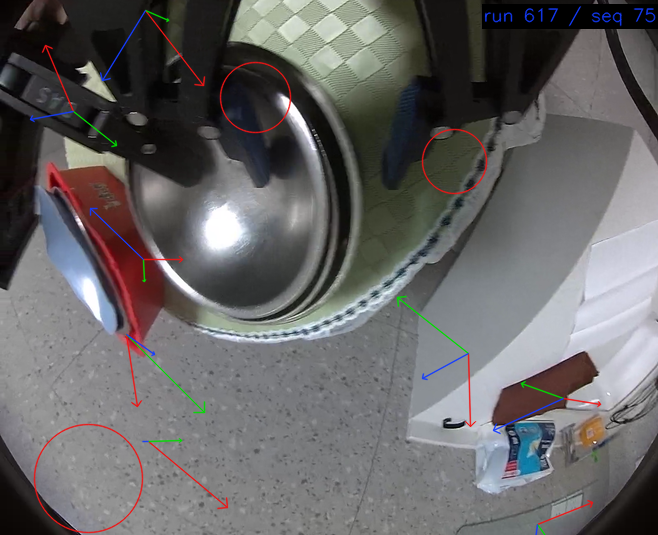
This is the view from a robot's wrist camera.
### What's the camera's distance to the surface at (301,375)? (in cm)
The surface at (301,375) sits 39.9 cm from the camera.

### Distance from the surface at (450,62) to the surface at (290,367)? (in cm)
The segment joining the surface at (290,367) and the surface at (450,62) has a length of 45.5 cm.

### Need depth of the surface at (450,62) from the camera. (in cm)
From where the picture was taken, the surface at (450,62) is about 4.4 cm away.

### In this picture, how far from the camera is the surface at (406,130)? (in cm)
Looking through the camera, the surface at (406,130) is about 7.3 cm away.

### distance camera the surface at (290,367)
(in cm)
The camera's distance to the surface at (290,367) comes out to 40.6 cm.

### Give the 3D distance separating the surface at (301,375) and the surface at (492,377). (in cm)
The real-world distance between the surface at (301,375) and the surface at (492,377) is approximately 32.3 cm.

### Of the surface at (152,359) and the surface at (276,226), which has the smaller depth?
Between the surface at (276,226) and the surface at (152,359), the nearer to the camera turns out to be the surface at (276,226).

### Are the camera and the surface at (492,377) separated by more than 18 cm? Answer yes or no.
yes

